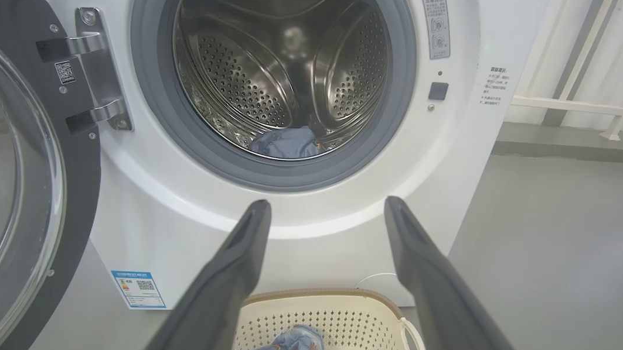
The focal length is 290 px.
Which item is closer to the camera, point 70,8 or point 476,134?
point 70,8

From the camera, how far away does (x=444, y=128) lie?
1.194 ft

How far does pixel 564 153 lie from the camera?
1164 mm

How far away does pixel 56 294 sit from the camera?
12.15 inches

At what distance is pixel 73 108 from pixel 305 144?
33.8 cm

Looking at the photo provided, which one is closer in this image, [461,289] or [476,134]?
[461,289]

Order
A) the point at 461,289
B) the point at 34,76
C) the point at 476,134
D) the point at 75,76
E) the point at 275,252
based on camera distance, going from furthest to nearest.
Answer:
the point at 275,252 → the point at 476,134 → the point at 75,76 → the point at 34,76 → the point at 461,289

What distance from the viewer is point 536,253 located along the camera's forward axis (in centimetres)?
71.3

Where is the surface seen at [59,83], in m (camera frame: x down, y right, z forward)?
(-0.085, -0.234, 0.273)

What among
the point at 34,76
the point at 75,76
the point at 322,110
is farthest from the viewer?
the point at 322,110

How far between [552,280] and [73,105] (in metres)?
0.935

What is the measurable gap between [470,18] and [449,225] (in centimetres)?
29.8

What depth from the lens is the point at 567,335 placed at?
20.90 inches

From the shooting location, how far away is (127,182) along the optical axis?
0.391m

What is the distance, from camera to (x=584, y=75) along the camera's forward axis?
1101 millimetres

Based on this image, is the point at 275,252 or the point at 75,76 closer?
the point at 75,76

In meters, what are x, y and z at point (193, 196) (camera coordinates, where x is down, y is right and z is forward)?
(0.030, -0.165, 0.427)

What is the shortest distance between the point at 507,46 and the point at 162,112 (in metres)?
0.410

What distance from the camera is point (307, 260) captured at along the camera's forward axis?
0.482 meters

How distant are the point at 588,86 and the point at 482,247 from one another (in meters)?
1.053

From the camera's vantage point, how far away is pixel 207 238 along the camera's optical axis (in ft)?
1.468

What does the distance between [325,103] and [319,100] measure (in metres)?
0.015

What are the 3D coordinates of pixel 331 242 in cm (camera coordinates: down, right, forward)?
(10.5, 3.2, 46.0)
